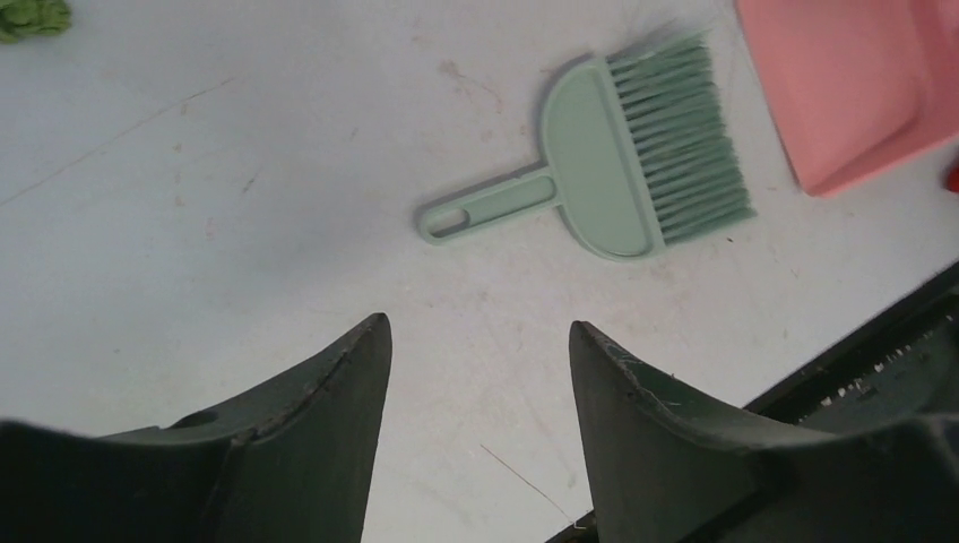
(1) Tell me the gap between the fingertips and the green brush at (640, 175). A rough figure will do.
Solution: 18 cm
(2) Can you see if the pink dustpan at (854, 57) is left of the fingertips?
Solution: no
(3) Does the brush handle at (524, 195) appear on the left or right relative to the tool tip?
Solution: right
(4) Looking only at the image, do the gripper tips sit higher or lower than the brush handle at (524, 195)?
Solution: lower
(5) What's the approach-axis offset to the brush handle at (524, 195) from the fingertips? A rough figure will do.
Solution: 13 cm
